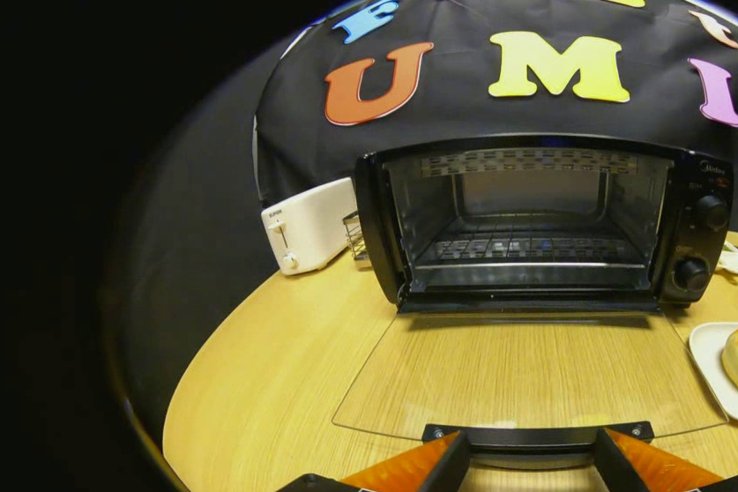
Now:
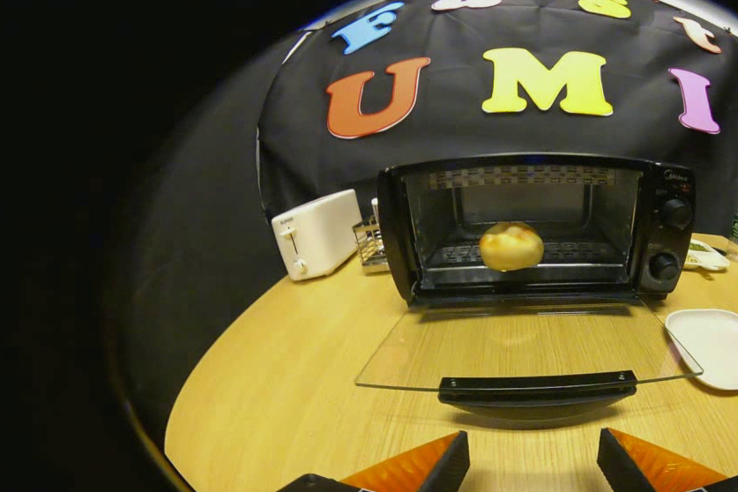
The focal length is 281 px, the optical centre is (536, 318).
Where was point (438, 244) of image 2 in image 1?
[432, 238]
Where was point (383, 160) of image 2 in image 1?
[381, 146]
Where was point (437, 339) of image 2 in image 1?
[427, 351]
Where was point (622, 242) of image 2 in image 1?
[643, 242]
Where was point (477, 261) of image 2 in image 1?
[477, 258]
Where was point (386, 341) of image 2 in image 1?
[372, 354]
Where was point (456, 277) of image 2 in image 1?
[452, 277]
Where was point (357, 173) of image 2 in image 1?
[356, 161]
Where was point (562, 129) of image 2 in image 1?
[576, 114]
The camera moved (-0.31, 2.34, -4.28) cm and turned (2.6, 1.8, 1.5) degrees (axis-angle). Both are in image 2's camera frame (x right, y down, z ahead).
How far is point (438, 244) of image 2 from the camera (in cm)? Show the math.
Same point in image 1: (432, 238)
Lens distortion: too large to triangulate
Depth by eye ≈ 34.8 cm
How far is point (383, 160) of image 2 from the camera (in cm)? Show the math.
Same point in image 1: (381, 146)
Lens distortion: too large to triangulate
Depth by eye ≈ 49.7 cm
